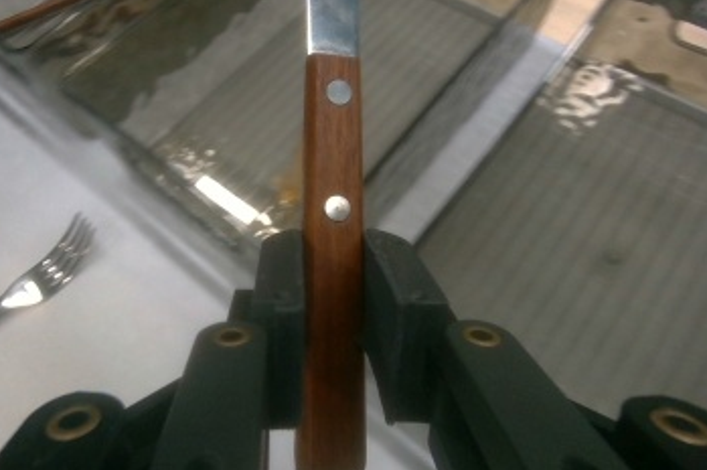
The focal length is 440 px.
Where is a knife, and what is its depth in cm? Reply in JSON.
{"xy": [331, 432], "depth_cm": 8.4}
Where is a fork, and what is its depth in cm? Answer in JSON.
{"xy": [51, 274], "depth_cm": 25.5}
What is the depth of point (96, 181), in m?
0.28
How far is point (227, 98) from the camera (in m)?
0.30
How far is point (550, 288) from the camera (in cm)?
22.7
